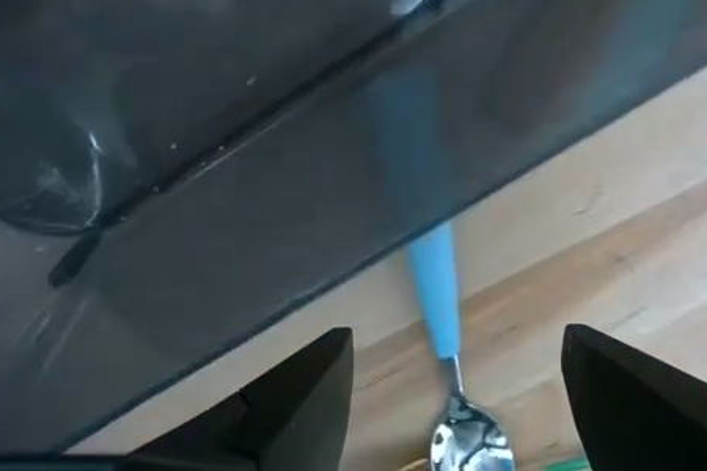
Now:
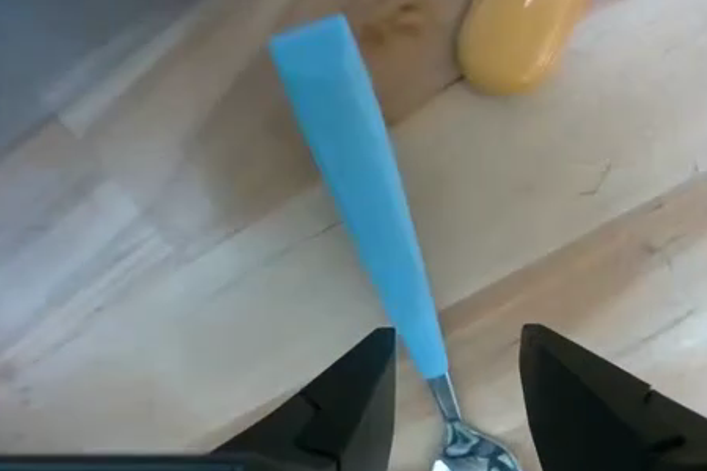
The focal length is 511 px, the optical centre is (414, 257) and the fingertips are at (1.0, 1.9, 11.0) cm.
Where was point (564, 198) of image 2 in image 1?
[563, 216]
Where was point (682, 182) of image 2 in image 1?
[647, 208]
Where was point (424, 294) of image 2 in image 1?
[451, 289]
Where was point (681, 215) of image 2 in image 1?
[642, 234]
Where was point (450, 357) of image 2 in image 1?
[462, 340]
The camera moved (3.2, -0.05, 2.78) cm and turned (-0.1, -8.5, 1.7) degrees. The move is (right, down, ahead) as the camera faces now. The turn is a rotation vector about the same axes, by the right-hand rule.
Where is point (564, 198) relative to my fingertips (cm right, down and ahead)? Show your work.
Match in image 1: (563, 216)
Lens distortion: small
Without the rotation = (563, 216) rotated by (0.1, 8.5, -1.7) degrees = (648, 207)
Disparity in x = 648 − 564 = 84 px
Pixels from centre = 648 − 414 = 234 px
Depth = (focal length × move right − pixels from centre × move ahead) ÷ disparity = (511 × 3.2 − 234 × 2.78) ÷ 84 = (1635.2 − 650.52) ÷ 84 = 984.68 ÷ 84 = 11.7 cm
Right of the camera = (x − centre x) × depth ÷ focal length = (564 − 414) × 11.7 ÷ 511 = 3.4 cm
Down from the camera = (y − centre y) × depth ÷ focal length = (198 − 257) × 11.7 ÷ 511 = -1.4 cm
From the fingertips = (right, down, depth) − fingertips = (3.4, -1.4, 11.7) − (1.0, 1.9, 11.0) = (2.4, -3.3, 0.7) cm
Between the fingers? no
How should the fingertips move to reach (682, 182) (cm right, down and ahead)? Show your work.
Match in image 1: (647, 208)
Lens distortion: small
Without the rotation = (647, 208) rotated by (0.1, 8.5, -1.7) degrees = (744, 194)
Disparity in x = 744 − 682 = 62 px
Pixels from centre = 744 − 414 = 330 px
Depth = (focal length × move right − pixels from centre × move ahead) ÷ disparity = (511 × 3.2 − 330 × 2.78) ÷ 62 = (1635.2 − 917.4) ÷ 62 = 717.8 ÷ 62 = 11.6 cm
Right of the camera = (x − centre x) × depth ÷ focal length = (682 − 414) × 11.6 ÷ 511 = 6.1 cm
Down from the camera = (y − centre y) × depth ÷ focal length = (182 − 257) × 11.6 ÷ 511 = -1.7 cm
From the fingertips = (right, down, depth) − fingertips = (6.1, -1.7, 11.6) − (1.0, 1.9, 11.0) = (5.1, -3.6, 0.6) cm
Between the fingers? no
